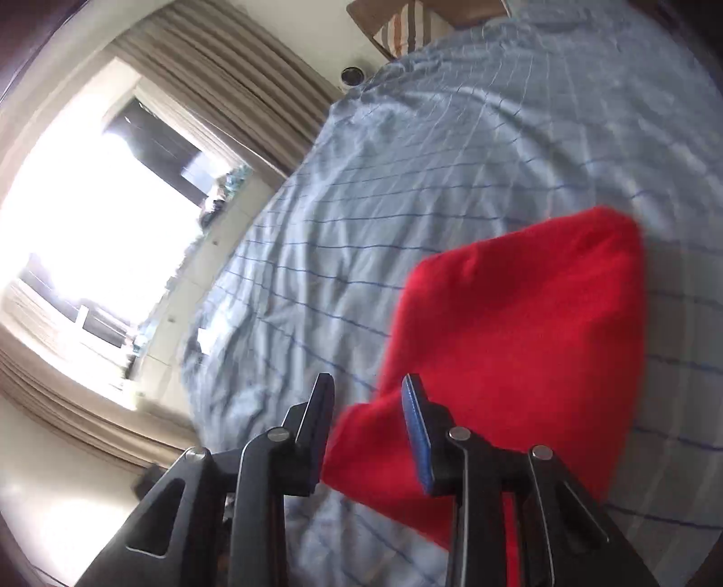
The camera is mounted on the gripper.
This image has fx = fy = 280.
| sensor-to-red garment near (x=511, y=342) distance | 17 centimeters. |
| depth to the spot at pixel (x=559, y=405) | 12 centimeters. |
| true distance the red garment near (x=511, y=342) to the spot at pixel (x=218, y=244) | 187 centimeters. |
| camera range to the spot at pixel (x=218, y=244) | 163 centimeters. |
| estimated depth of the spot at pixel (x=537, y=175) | 23 centimeters. |
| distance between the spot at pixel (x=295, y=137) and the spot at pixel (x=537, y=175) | 193 centimeters. |
